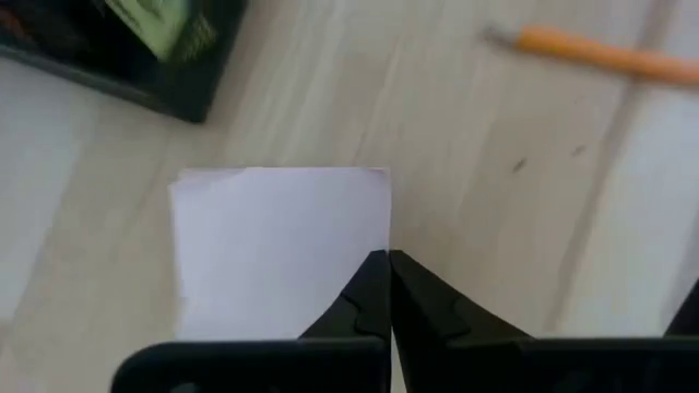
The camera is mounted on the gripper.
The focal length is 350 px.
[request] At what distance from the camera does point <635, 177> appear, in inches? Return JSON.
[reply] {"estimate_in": 5.6}
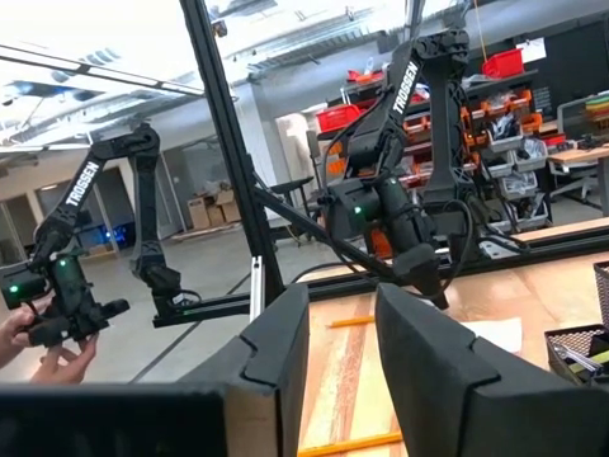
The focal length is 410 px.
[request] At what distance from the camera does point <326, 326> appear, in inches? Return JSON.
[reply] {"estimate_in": 25.5}
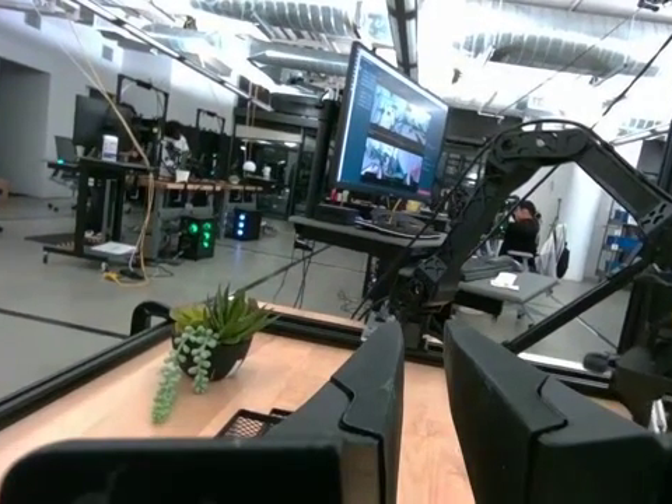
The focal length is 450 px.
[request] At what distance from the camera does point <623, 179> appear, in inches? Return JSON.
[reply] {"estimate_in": 20.6}
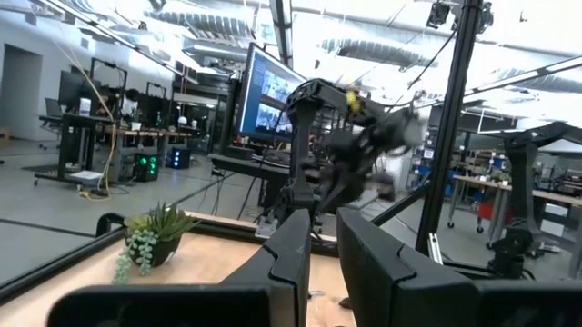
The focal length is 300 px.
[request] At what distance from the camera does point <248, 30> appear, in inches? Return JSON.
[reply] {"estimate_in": 176.9}
